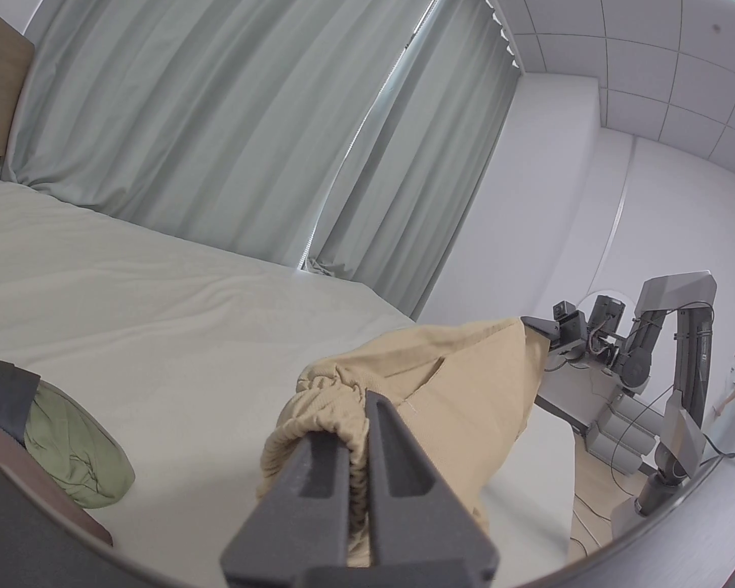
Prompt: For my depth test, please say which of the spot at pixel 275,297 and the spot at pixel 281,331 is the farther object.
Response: Looks like the spot at pixel 275,297.

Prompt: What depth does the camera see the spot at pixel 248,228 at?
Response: 44.5 inches or so.

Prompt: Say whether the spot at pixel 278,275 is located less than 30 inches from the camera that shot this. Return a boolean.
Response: False

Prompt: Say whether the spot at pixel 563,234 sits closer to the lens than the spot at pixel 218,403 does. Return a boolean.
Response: False

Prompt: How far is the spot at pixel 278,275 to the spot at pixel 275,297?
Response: Close to 10.8 inches.

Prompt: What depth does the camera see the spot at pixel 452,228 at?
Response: It's about 85.5 inches away.

